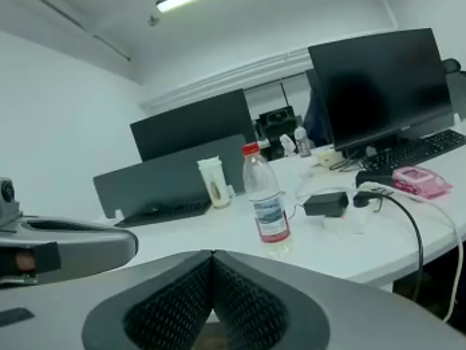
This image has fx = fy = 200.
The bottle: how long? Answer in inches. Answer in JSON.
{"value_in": 7.6}

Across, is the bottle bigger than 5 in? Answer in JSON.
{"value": false}

